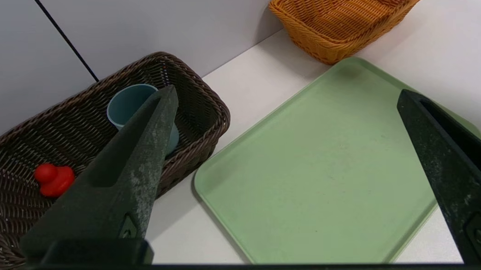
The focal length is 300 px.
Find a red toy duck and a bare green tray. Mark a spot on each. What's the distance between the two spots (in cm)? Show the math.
Red toy duck: at (55, 178), depth ≈ 41.9 cm
Bare green tray: at (329, 169), depth ≈ 44.0 cm
Difference across the image ≈ 39.4 cm
Depth difference = 44.0 − 41.9 = 2.1 cm
Distance = √(difference across the image² + depth difference²) = √(39.4² + 2.1²) = 39.5 cm
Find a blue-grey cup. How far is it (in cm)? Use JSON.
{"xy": [128, 101], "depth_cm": 42.0}
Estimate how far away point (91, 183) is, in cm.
7.5
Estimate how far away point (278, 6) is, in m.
0.56
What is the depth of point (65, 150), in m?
0.45
